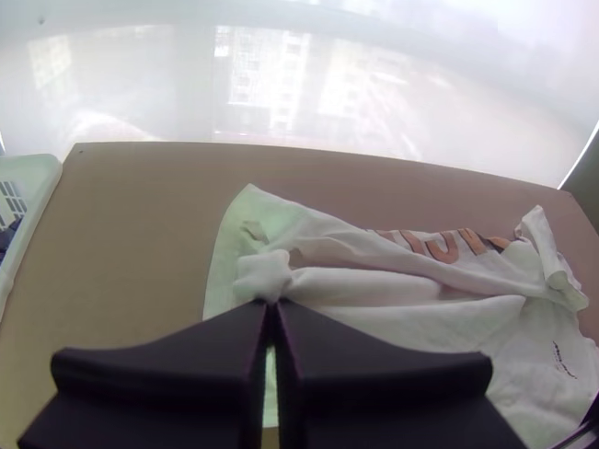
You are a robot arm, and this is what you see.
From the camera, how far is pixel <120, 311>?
27 cm
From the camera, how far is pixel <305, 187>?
44 cm
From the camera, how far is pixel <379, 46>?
58 cm
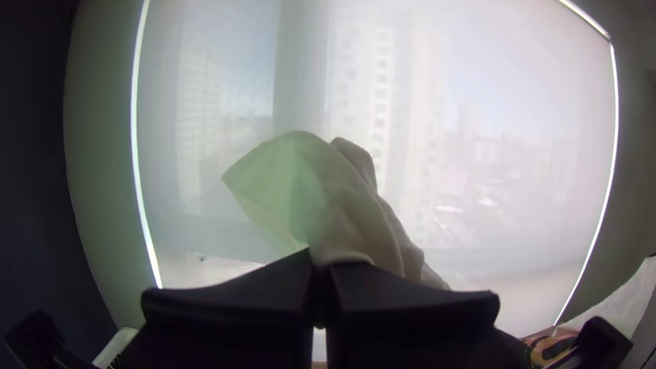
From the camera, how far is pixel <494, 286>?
75 cm
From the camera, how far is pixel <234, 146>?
67 cm
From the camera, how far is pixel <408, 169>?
67 cm
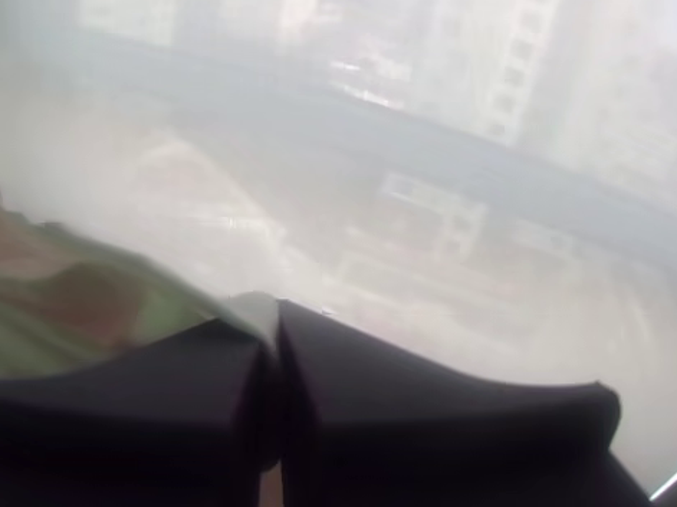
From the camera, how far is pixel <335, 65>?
49 cm
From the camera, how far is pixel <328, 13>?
46 cm
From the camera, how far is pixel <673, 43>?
38 cm
